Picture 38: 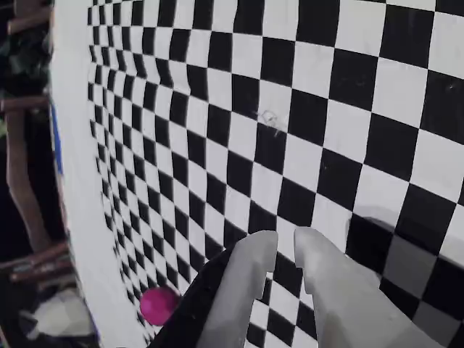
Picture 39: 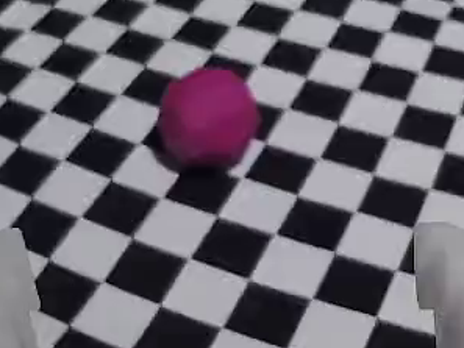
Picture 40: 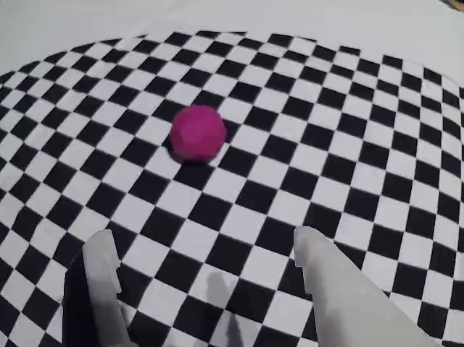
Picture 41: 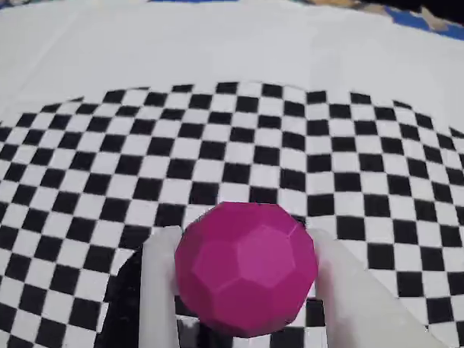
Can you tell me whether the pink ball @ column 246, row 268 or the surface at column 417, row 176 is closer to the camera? pink ball @ column 246, row 268
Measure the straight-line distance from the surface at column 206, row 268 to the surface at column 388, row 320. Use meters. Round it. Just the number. 0.04
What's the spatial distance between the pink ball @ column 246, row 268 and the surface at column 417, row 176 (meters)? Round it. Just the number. 0.25
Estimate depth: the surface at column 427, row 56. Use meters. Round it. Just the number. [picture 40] 0.34
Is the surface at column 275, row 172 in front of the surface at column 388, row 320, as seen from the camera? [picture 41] no
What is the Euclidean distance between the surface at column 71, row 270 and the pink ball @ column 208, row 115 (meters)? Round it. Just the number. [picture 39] 0.07
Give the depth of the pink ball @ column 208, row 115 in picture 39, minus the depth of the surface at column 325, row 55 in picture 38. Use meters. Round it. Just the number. 0.13
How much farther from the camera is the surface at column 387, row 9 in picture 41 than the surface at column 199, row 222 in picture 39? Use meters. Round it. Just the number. 0.23
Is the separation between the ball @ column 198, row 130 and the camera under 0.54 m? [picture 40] yes
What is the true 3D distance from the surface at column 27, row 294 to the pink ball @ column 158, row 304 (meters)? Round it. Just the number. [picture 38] 1.18
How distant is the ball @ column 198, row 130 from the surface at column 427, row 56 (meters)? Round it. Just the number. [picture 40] 0.25
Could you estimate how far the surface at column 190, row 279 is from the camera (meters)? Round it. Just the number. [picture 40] 0.20
